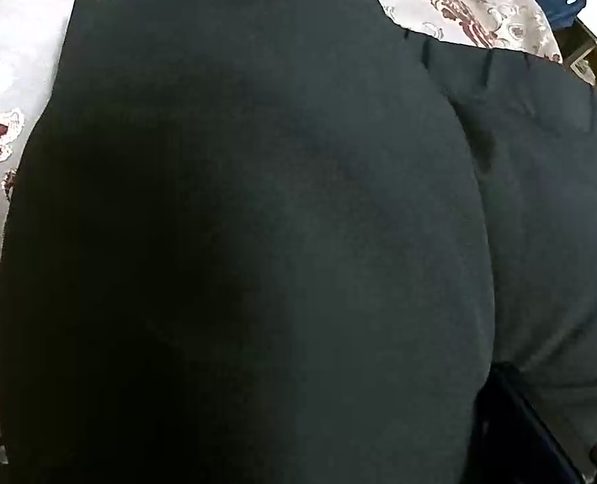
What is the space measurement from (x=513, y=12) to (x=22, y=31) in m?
1.236

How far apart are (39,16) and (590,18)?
83.48 inches

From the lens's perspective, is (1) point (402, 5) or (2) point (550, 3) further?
(2) point (550, 3)

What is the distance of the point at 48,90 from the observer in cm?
10.7

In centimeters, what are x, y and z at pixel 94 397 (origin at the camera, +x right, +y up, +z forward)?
(-3.4, -2.5, 5.9)

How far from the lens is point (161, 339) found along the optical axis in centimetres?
6.2

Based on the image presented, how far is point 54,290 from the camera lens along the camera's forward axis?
65mm

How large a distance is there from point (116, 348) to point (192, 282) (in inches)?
0.67

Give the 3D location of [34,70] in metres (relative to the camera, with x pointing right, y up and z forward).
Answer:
(-0.085, 0.055, 0.103)

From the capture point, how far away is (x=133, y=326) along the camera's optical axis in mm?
63

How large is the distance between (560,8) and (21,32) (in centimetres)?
143.4

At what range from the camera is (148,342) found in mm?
62

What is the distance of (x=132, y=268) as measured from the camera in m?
0.066

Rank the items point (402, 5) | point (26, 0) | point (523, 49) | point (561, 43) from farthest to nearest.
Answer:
point (561, 43), point (523, 49), point (402, 5), point (26, 0)

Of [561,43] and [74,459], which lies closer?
[74,459]

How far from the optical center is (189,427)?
5.7 centimetres

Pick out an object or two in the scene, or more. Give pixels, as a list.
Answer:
- large black garment (250, 251)

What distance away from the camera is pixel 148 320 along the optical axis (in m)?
0.063
